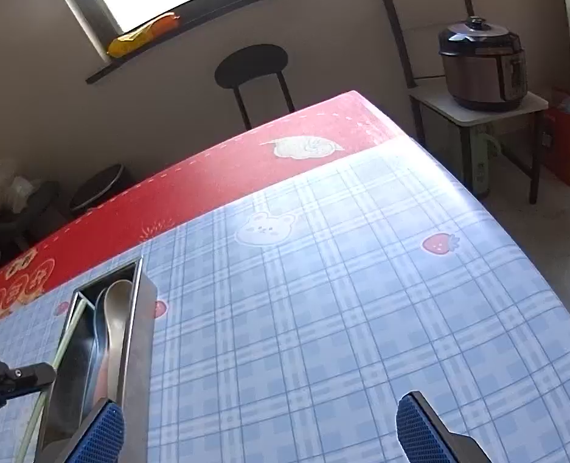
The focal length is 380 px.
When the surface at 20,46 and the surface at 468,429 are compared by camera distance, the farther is the surface at 20,46.
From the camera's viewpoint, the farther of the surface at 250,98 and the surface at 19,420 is the surface at 250,98.
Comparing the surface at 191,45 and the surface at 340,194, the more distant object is the surface at 191,45.
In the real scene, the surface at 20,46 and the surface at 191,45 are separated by 623 millimetres, point to point.
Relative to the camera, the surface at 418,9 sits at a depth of 1143 millimetres.
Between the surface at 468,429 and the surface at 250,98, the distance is 1219 millimetres.
